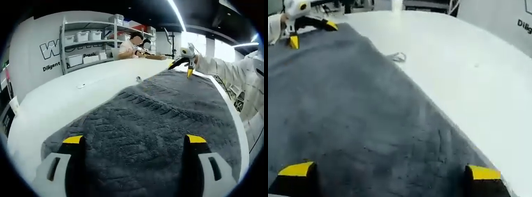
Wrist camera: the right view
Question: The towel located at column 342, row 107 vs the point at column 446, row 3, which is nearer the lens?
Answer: towel located at column 342, row 107

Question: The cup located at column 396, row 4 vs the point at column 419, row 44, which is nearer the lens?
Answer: point at column 419, row 44

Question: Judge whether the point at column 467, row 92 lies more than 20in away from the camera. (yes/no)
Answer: no

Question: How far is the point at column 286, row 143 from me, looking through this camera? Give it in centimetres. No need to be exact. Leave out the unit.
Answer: 12

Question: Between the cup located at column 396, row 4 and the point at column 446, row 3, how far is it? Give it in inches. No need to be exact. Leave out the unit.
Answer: 86

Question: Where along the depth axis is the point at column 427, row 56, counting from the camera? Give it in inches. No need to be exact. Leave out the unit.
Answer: 12

